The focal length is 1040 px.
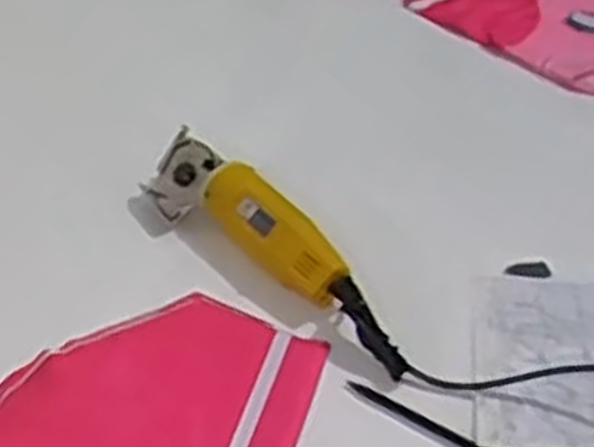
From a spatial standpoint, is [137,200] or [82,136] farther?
[82,136]

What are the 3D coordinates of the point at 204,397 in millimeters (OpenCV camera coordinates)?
(-76, 144, 866)

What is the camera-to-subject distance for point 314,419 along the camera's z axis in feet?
2.769

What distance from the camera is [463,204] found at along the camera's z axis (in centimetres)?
157.6

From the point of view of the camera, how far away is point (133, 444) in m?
0.831

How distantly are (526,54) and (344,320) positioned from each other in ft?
1.822

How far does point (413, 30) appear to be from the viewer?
54.54 inches

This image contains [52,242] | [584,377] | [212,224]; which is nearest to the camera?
[584,377]

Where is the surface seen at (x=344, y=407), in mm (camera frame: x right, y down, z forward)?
(39, 150, 853)

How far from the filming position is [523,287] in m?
0.950

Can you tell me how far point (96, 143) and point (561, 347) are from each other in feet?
1.818

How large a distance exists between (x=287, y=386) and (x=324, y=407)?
4.3 cm

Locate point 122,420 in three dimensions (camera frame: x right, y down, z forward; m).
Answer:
(-0.140, 0.158, 0.844)

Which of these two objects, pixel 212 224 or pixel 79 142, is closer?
pixel 212 224

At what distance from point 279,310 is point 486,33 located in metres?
0.581

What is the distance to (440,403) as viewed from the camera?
85.7cm

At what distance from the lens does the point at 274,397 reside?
2.850 ft

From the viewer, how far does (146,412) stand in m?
0.852

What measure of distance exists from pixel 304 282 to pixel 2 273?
0.385 metres

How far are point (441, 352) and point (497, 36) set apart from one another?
46.2 centimetres

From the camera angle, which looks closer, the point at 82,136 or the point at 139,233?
the point at 139,233

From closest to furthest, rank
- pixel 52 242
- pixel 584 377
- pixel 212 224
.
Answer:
pixel 584 377 → pixel 212 224 → pixel 52 242

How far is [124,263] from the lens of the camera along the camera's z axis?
3.370 feet
